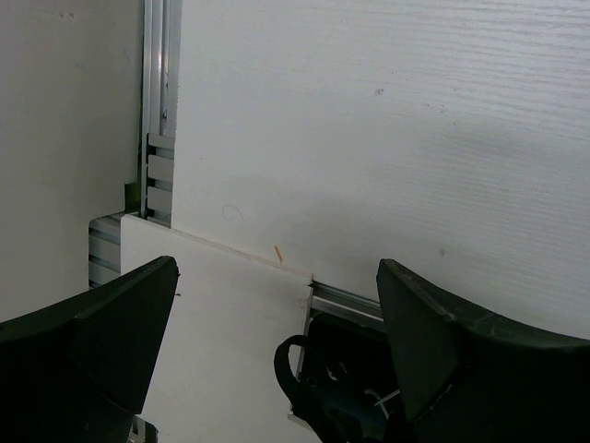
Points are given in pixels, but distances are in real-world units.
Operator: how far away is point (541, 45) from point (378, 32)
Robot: 8.2 cm.
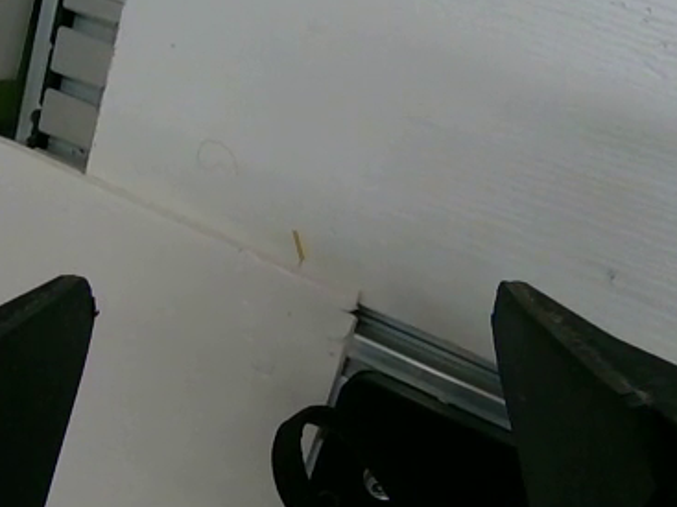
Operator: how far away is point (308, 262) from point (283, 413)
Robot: 6.3 cm.
